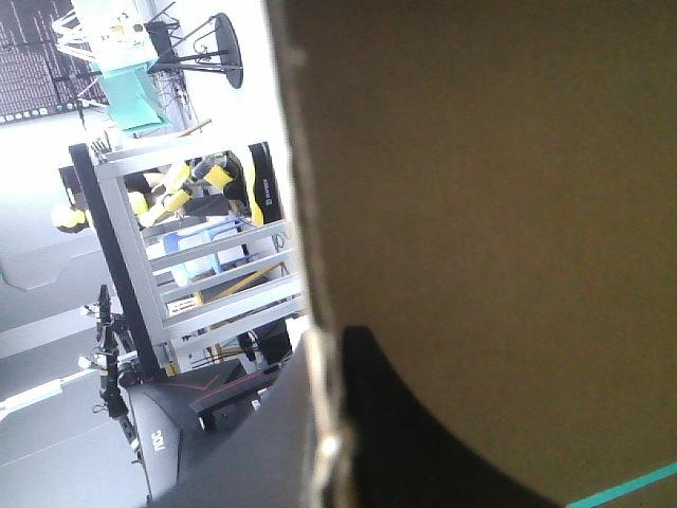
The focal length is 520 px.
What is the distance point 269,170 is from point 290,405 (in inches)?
122.23

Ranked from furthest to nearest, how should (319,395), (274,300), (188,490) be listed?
1. (274,300)
2. (319,395)
3. (188,490)

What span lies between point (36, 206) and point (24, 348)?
4.004ft

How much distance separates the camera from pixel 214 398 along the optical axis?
4.576 feet

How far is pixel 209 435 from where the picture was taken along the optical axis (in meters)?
1.35

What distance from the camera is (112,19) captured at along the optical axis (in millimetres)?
3301

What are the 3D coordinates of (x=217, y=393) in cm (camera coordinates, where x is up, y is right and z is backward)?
(-44.5, -31.3, -141.2)

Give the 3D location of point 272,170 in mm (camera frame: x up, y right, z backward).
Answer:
(342, -370, -3135)

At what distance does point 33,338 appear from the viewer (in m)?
4.53

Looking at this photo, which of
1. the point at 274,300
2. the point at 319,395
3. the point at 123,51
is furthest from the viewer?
the point at 123,51

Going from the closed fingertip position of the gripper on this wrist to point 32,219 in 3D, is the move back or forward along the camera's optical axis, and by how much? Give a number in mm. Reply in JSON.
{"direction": "forward", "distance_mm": 4383}

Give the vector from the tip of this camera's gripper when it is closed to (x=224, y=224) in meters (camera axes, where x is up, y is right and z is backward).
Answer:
(0.051, -0.750, -3.466)

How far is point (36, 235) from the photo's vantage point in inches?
178.40

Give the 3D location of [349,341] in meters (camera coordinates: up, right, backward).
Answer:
(-0.023, 0.003, -0.106)

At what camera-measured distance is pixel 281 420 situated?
0.08 m

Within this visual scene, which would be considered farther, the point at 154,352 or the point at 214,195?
the point at 214,195

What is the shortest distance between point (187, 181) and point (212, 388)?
1966 mm

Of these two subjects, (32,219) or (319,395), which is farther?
(32,219)

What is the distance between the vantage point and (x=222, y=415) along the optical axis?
138.9 centimetres

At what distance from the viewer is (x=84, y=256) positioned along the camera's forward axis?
4.65 metres

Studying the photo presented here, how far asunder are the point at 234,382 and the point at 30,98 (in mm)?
3923

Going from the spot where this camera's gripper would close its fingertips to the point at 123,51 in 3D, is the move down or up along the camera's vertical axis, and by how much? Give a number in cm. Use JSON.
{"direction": "up", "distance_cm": 114.9}

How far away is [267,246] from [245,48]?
1247 millimetres

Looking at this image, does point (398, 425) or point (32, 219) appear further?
point (32, 219)

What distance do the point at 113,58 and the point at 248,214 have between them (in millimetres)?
1282

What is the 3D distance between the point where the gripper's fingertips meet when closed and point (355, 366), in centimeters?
2.5

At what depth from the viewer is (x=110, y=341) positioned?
1.88 m
